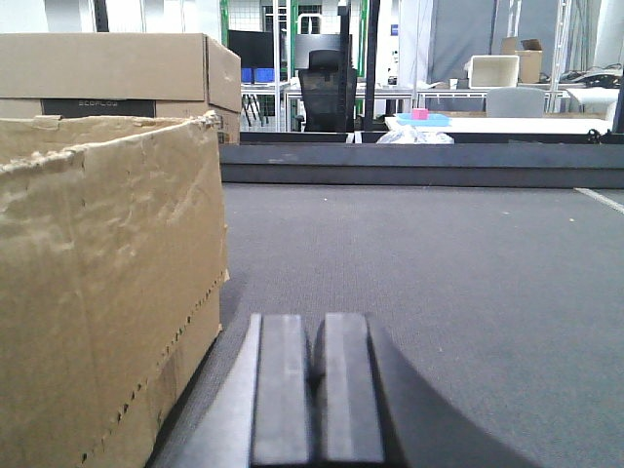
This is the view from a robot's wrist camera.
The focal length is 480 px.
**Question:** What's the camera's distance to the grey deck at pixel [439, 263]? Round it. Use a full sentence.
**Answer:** The distance between the lens and the grey deck at pixel [439, 263] is 60 centimetres.

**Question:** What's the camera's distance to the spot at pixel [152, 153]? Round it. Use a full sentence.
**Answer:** The distance between the lens and the spot at pixel [152, 153] is 28 centimetres.

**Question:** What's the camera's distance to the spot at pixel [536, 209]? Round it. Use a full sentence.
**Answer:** The distance between the lens and the spot at pixel [536, 209] is 80 centimetres.

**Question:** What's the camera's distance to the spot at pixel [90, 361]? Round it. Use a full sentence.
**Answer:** The distance between the lens and the spot at pixel [90, 361] is 22 centimetres.

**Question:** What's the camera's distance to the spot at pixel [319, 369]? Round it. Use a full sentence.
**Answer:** The distance between the lens and the spot at pixel [319, 369] is 9 centimetres.

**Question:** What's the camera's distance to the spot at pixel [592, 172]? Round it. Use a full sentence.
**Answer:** The distance between the lens and the spot at pixel [592, 172] is 98 centimetres.

